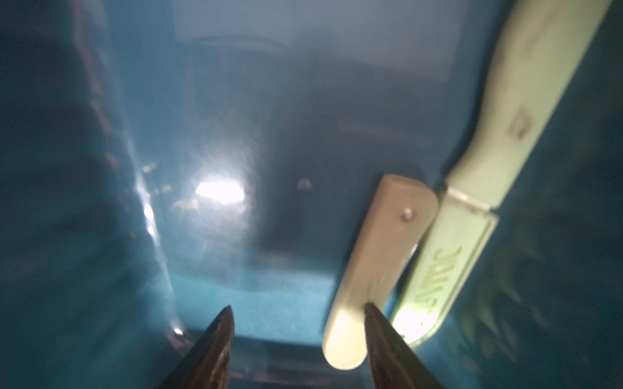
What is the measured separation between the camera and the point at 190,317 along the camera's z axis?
120 millimetres

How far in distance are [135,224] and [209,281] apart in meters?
0.04

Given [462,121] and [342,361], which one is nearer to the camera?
[462,121]

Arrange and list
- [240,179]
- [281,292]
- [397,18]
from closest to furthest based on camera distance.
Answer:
[397,18] → [240,179] → [281,292]

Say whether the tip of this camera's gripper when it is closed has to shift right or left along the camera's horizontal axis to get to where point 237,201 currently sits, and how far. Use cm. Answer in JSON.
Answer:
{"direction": "left", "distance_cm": 2.8}

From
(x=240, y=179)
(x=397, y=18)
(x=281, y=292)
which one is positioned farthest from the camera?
(x=281, y=292)

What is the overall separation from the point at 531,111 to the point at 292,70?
0.07 meters

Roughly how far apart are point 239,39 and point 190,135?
35mm

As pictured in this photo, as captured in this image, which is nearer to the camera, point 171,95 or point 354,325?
point 171,95

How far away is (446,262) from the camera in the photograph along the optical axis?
0.09m

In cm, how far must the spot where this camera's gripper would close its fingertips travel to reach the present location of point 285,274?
2.0

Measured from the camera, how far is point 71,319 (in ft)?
0.24

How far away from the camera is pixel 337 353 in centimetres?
11.0

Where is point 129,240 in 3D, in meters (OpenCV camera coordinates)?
(-0.072, 0.018, 0.091)

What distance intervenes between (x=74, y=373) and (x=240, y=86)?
110 millimetres

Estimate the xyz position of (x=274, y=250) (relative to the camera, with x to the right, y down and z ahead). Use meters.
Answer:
(-0.013, 0.024, 0.099)

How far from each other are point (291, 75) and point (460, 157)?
0.208 feet

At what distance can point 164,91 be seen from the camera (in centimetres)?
7.4

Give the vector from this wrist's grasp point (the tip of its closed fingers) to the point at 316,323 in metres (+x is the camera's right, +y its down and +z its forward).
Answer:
(0.006, 0.014, 0.022)

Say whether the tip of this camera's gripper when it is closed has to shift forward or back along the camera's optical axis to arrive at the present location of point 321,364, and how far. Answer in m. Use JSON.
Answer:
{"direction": "forward", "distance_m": 0.029}

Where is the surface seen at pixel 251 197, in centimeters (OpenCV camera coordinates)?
(-2.1, 0.1, 8.9)

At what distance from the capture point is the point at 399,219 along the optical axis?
0.262 ft

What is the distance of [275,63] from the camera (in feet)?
0.23

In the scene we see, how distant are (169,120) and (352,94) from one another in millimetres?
64

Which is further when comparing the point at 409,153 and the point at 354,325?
the point at 354,325

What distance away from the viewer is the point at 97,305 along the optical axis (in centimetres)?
8.2

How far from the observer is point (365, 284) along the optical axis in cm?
9.2
